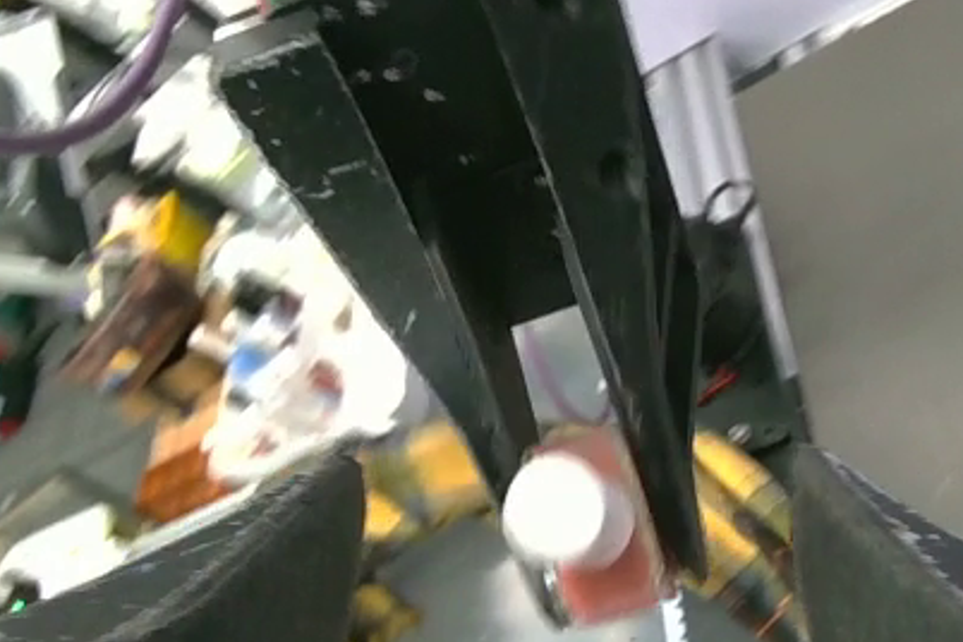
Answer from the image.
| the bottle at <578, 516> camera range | 15 centimeters |
